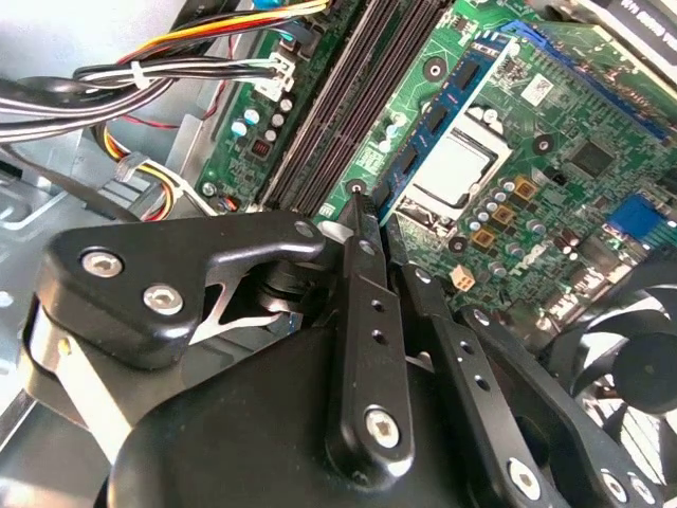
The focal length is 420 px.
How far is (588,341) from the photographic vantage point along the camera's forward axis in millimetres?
225

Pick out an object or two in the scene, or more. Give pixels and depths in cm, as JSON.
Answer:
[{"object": "green motherboard", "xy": [551, 201], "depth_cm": 24.7}]

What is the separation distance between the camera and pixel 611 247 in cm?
25.4

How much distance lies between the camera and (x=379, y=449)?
0.06m

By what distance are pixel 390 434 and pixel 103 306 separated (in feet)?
0.17

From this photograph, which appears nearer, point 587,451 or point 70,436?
point 587,451

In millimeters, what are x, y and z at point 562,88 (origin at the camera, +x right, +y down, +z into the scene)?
(116, -84, 214)

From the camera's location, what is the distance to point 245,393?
0.07m

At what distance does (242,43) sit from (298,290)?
0.500 feet

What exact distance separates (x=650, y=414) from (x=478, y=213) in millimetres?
127

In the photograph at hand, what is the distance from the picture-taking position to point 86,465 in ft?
0.65

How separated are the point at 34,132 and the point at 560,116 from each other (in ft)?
0.80

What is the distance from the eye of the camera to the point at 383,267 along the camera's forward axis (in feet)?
0.41

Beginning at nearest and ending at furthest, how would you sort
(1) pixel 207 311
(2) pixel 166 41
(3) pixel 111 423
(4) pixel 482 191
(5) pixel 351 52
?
(3) pixel 111 423
(1) pixel 207 311
(2) pixel 166 41
(5) pixel 351 52
(4) pixel 482 191

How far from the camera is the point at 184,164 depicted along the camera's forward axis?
24.0cm

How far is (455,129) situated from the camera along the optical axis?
0.22 meters

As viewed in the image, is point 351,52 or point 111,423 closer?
point 111,423

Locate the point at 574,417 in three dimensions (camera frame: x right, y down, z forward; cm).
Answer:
(5.3, 3.7, 9.3)
